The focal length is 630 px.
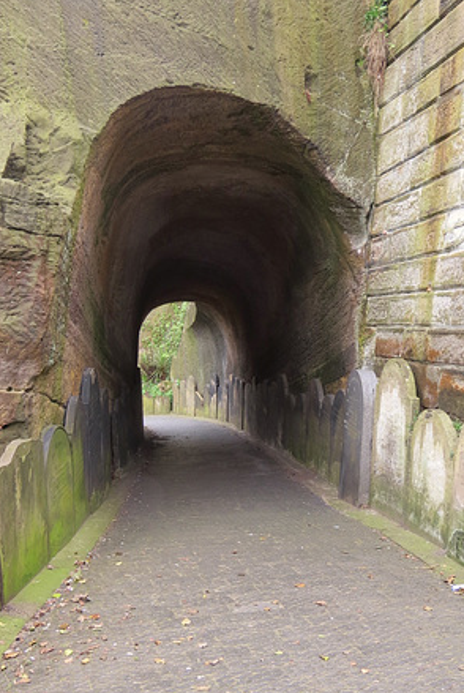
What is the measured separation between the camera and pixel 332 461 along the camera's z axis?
326 inches

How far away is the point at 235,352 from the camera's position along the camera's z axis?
60.9 feet

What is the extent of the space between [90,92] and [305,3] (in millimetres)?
2712

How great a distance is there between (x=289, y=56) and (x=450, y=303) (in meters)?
3.39

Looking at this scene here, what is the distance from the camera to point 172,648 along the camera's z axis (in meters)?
3.52

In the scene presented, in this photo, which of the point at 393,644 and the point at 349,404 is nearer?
the point at 393,644

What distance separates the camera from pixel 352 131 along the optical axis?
7.45 metres

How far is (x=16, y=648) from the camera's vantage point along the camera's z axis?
351 cm

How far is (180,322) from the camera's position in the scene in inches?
1325

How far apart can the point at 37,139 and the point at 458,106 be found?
3.73 meters

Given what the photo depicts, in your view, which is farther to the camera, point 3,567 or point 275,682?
point 3,567

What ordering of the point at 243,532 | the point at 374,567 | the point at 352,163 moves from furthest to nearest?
1. the point at 352,163
2. the point at 243,532
3. the point at 374,567

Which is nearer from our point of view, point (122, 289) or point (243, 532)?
point (243, 532)

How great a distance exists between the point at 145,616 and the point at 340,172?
17.7ft

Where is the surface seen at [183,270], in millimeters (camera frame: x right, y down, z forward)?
(-1230, -1890, 15972)

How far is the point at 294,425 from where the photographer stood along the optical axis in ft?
35.6

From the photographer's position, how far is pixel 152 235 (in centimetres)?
1144

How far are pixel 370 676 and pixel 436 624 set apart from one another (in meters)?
0.87

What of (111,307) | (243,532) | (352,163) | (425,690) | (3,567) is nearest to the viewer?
(425,690)

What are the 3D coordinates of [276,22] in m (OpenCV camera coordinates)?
(0.47, -3.47, 7.09)

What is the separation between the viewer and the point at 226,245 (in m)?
13.2

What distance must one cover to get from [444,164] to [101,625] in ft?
16.0

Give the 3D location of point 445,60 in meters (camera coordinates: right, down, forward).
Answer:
(1.92, -2.56, 6.01)
